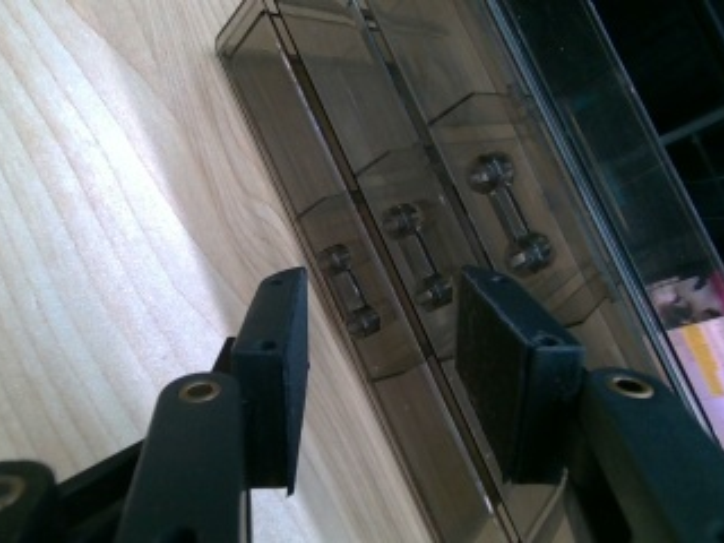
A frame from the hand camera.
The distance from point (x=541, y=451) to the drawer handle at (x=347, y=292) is 112 mm.
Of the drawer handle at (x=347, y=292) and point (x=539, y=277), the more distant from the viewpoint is the drawer handle at (x=347, y=292).
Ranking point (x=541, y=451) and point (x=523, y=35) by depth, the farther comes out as point (x=523, y=35).
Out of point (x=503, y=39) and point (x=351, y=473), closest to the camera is point (x=503, y=39).
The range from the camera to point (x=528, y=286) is 145 mm.
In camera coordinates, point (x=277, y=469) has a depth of 71 mm.
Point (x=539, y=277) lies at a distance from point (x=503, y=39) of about 66 mm.
